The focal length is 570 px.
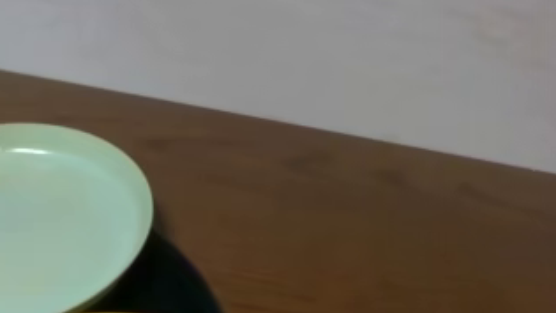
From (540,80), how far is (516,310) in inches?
10.64

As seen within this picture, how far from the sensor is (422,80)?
59.6cm

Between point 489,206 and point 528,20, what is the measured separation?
0.18 metres

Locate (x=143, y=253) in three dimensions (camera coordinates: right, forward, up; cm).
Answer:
(-8.5, 35.3, -6.1)

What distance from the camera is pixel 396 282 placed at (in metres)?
0.41

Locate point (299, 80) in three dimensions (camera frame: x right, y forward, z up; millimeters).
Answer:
(20, 603, 78)

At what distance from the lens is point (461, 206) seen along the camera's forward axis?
0.53 metres

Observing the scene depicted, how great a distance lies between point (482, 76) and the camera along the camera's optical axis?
0.59 metres

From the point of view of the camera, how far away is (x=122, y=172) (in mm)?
392

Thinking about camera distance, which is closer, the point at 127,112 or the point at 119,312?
the point at 119,312

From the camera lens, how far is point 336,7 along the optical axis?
0.57 m

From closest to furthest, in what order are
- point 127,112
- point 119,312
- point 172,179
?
point 119,312 → point 172,179 → point 127,112

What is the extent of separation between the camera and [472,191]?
560mm

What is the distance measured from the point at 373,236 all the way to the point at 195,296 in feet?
0.62

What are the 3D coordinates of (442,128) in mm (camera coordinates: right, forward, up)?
(169, 617, 28)

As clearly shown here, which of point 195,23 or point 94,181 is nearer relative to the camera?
point 94,181

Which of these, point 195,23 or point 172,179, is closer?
point 172,179

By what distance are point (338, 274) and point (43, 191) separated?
214 mm

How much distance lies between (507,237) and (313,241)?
17.6cm

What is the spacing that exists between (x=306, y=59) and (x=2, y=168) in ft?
1.05

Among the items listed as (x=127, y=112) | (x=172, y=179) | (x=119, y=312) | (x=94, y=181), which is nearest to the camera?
(x=119, y=312)

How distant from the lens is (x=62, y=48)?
1.975ft

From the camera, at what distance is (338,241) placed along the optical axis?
0.44 m
